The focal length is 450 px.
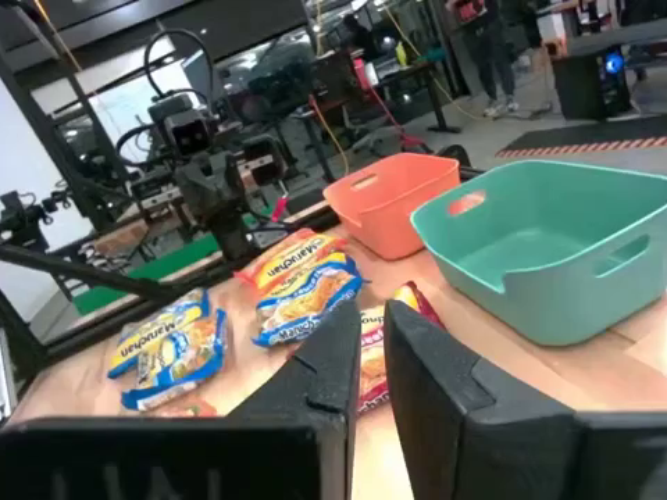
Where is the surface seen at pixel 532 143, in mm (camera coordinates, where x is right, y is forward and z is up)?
(1519, 3412, 811)

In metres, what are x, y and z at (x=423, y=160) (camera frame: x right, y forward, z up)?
(0.127, 0.638, 0.127)

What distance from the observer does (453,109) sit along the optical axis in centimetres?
483.3

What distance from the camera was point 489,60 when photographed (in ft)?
15.36

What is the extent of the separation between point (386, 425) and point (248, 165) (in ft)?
1.23

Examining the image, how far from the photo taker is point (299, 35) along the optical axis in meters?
4.01

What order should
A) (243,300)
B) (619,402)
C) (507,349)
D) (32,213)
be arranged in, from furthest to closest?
1. (32,213)
2. (243,300)
3. (507,349)
4. (619,402)

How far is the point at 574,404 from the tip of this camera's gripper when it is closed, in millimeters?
237

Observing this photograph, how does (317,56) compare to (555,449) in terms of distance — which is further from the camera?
(317,56)

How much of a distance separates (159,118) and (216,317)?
0.27 metres

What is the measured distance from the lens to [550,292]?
0.29 m

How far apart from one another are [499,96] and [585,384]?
512.7 centimetres

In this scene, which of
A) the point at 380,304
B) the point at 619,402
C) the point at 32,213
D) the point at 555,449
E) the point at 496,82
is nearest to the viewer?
the point at 555,449

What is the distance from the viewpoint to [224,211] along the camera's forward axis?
722mm

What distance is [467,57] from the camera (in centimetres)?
462.4

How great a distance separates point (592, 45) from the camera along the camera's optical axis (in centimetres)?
323.5

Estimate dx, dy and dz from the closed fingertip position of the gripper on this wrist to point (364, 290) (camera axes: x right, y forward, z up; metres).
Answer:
(0.024, 0.412, -0.029)

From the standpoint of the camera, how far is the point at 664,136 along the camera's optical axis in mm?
2615

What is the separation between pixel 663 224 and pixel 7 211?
8.607ft

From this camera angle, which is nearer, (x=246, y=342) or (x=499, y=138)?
(x=246, y=342)

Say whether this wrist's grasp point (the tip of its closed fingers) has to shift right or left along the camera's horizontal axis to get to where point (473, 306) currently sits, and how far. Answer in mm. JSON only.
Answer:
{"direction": "right", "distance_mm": 117}

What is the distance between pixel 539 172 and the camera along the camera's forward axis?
0.44m

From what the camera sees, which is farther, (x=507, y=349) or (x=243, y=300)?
(x=243, y=300)

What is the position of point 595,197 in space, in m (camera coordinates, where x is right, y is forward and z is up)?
(0.224, 0.382, 0.045)

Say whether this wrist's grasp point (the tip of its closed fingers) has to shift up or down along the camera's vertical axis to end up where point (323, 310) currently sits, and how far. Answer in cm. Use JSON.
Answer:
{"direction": "down", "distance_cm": 4.5}

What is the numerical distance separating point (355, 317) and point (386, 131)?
4708 millimetres

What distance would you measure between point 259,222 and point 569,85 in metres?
3.51
